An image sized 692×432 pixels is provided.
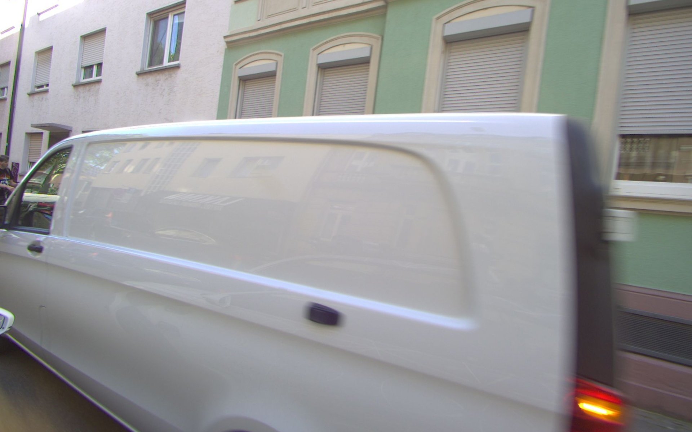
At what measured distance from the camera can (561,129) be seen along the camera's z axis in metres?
1.27

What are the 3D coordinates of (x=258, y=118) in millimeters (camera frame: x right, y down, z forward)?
(-362, -420, 1441)

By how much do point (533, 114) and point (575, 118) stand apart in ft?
0.41

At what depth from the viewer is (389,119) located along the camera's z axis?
119 centimetres

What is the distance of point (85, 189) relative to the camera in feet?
6.86

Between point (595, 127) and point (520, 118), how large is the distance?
0.21 m

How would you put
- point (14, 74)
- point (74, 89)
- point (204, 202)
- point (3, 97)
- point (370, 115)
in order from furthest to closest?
point (3, 97) → point (14, 74) → point (74, 89) → point (204, 202) → point (370, 115)

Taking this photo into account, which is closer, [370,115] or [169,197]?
[370,115]

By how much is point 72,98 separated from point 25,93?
13.0 feet

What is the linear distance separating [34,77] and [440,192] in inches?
667

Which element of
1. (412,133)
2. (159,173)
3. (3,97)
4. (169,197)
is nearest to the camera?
(412,133)

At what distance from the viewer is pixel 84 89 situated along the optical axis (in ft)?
33.7

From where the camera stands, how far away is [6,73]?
46.9 ft

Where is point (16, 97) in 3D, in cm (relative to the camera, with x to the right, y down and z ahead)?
(-1231, -460, 1321)

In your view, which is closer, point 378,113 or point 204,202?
point 378,113

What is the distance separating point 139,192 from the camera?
1780 millimetres

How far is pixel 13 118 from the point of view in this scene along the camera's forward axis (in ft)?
43.4

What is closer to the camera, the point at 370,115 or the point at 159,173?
the point at 370,115

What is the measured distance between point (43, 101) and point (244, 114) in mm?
14780

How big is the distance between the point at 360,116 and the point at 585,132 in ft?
2.66

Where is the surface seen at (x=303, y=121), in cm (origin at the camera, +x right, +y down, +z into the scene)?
(-18, -41, 145)

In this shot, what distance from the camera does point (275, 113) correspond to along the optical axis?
4.01 feet

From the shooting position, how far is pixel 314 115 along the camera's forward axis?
1247mm
